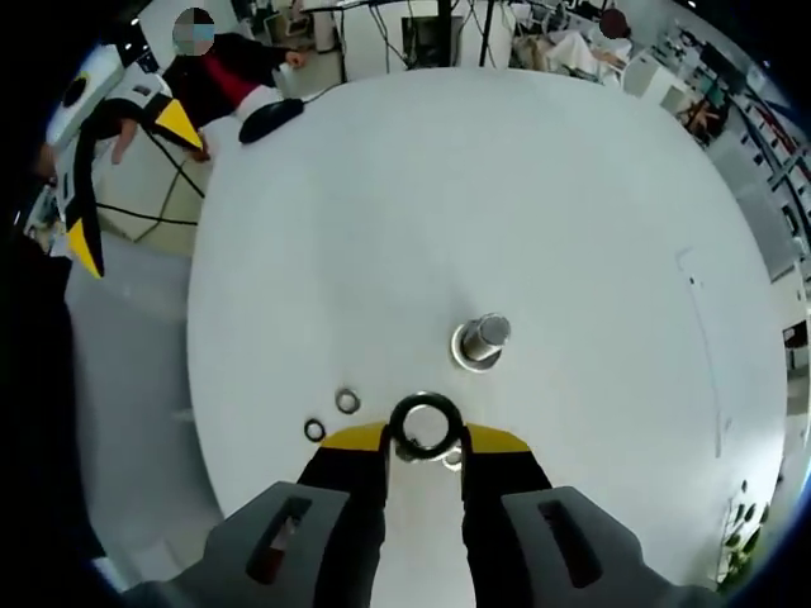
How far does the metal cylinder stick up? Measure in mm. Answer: Roughly 66 millimeters
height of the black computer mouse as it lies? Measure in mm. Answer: Roughly 30 millimeters
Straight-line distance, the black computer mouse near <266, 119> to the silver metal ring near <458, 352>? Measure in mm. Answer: Roughly 404 millimeters
